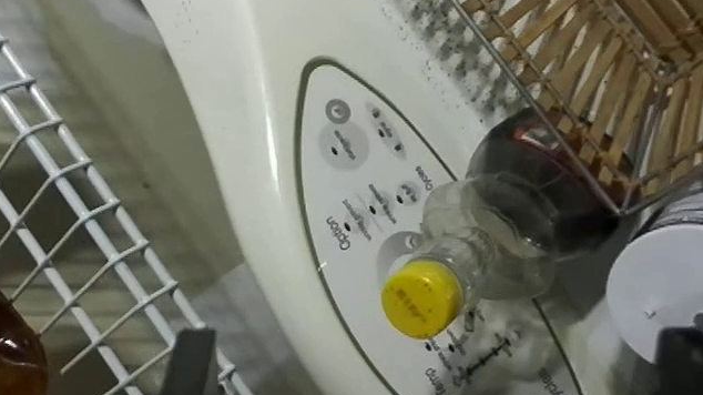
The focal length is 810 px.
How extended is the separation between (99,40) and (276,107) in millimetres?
397

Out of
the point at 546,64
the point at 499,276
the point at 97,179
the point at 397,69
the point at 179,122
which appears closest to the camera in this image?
the point at 97,179

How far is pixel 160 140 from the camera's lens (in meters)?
0.857

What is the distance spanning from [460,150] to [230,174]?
0.546ft

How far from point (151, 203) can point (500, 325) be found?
405 millimetres

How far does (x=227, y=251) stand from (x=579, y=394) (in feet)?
1.307

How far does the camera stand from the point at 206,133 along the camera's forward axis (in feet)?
1.906

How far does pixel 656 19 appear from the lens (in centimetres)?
51.5

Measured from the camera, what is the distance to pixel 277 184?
54.6 cm

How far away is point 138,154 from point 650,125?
1.716 feet

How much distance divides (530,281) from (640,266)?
0.056 metres

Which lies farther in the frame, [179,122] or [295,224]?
[179,122]

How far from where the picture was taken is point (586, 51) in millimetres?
505

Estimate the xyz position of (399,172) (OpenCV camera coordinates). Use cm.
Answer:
(3.3, -1.7, 57.5)

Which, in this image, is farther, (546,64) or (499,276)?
(546,64)

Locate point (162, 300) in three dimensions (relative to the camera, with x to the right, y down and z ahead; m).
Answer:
(-0.094, 0.051, 0.395)

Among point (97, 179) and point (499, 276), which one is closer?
point (97, 179)

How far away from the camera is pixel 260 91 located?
559 mm

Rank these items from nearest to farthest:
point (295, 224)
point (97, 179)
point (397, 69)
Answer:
point (97, 179) → point (295, 224) → point (397, 69)

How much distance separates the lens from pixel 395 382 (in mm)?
537

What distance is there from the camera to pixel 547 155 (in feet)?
1.632

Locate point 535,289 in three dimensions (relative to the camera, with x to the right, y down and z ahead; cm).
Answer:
(10.0, 5.1, 45.6)

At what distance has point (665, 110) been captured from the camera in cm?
49.5
